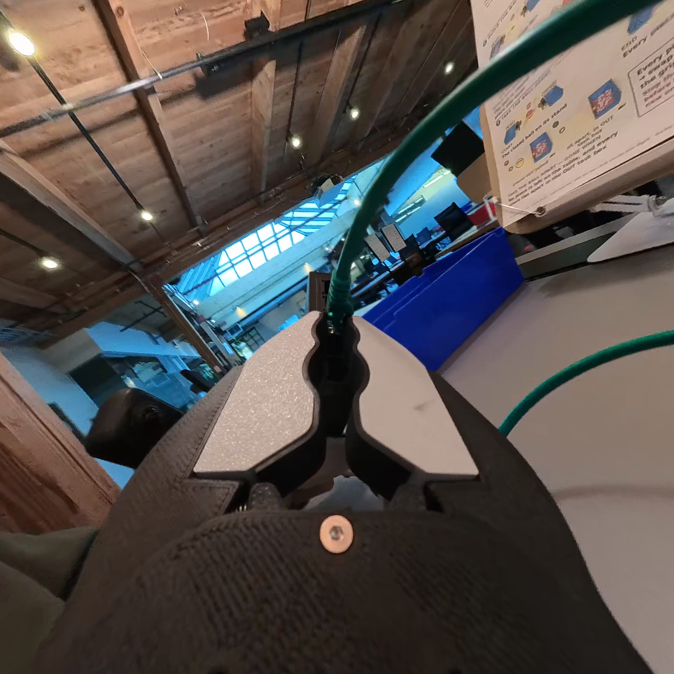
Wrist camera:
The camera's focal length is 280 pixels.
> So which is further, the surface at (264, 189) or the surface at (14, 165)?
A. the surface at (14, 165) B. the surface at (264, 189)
B
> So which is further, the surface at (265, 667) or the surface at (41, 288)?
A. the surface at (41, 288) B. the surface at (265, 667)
A
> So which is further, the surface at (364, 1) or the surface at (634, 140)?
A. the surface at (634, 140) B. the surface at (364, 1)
B
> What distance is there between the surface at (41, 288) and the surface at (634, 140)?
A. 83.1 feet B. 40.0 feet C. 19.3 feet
C
